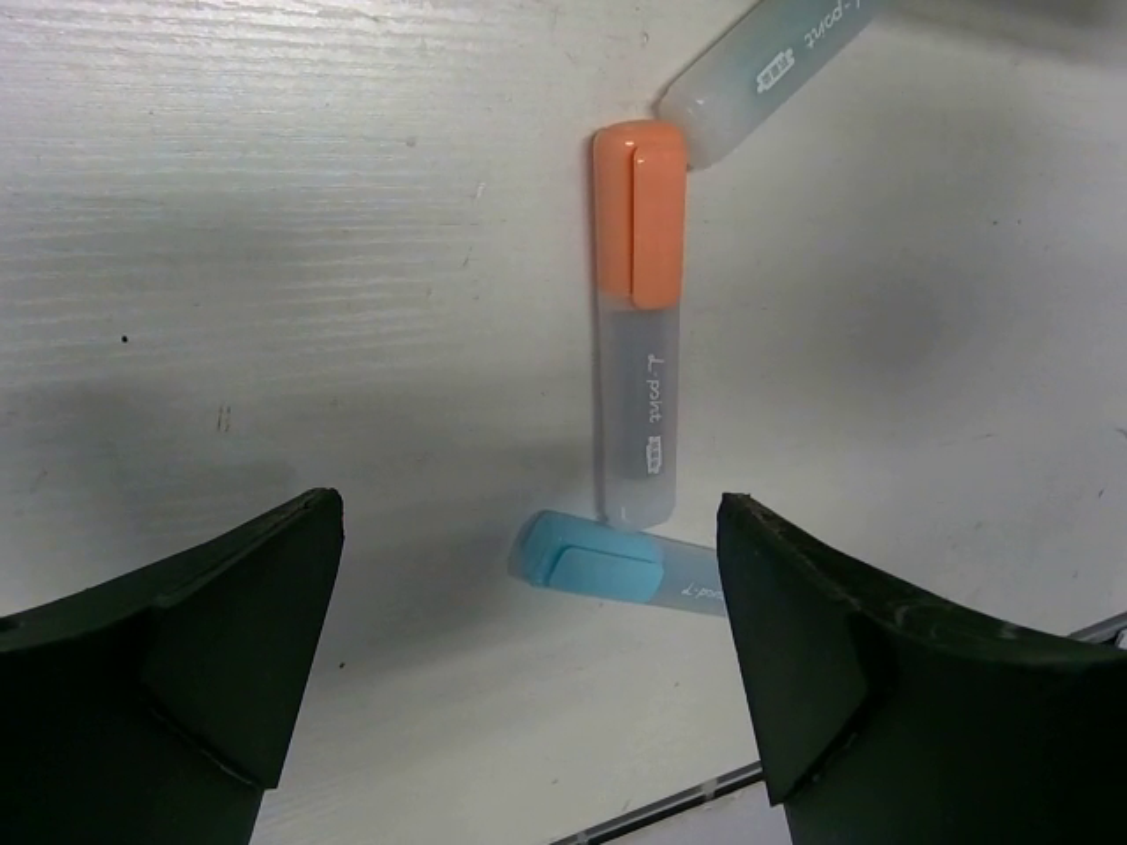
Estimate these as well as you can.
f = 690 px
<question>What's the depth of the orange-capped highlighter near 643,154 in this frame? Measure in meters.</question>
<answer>Roughly 0.16 meters.</answer>
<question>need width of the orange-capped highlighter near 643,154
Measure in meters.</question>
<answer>Roughly 0.02 meters.</answer>
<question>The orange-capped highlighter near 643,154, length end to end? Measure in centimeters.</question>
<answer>Roughly 12 centimeters.</answer>
